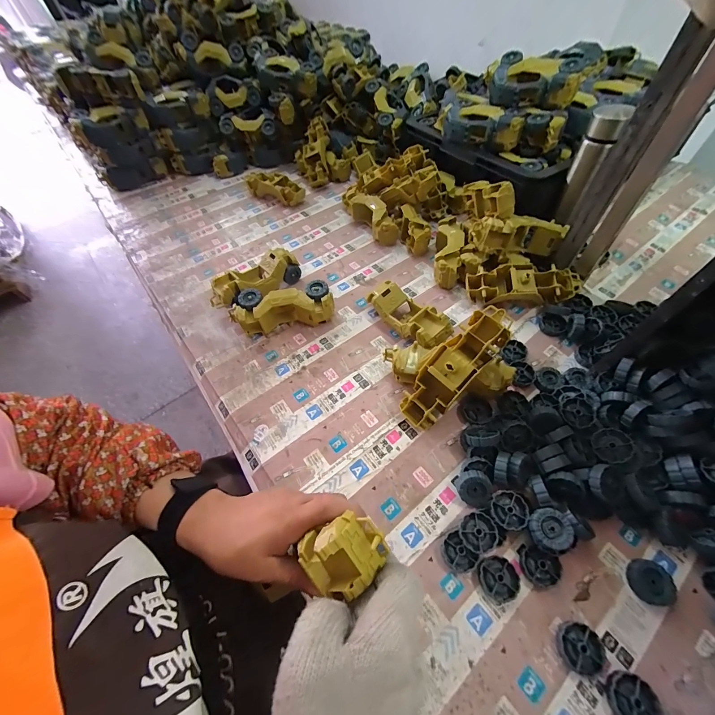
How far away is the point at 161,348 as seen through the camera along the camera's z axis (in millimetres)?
1467

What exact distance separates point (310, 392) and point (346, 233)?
1.382 feet

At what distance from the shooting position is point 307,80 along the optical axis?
0.790m

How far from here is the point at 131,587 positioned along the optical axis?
0.229 m

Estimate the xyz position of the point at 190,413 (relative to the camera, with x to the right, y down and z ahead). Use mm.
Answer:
(-670, 225, 1236)

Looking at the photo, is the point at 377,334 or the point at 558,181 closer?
the point at 377,334

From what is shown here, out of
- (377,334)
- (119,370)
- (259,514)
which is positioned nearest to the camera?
(259,514)

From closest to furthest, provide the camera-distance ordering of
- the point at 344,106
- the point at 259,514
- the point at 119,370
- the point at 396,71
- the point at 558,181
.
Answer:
the point at 259,514, the point at 558,181, the point at 344,106, the point at 396,71, the point at 119,370

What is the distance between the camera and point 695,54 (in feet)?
1.022

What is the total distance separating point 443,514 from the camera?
0.364 meters

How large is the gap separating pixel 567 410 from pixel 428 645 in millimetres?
307

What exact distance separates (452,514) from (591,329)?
35.0cm

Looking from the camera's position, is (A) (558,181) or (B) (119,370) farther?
(B) (119,370)

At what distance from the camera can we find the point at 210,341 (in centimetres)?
53.9

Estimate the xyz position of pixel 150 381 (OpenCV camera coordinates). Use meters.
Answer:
(-0.929, 0.107, 1.384)

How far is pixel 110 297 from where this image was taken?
5.609ft

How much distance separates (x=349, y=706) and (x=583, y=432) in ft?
1.214

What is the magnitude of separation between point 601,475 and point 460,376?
184 mm

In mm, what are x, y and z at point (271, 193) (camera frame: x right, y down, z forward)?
(-229, -435, 818)

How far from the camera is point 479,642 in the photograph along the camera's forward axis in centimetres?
30.2

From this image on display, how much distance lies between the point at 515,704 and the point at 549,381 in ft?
1.152

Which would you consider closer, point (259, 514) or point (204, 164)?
point (259, 514)

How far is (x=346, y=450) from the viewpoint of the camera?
409 millimetres
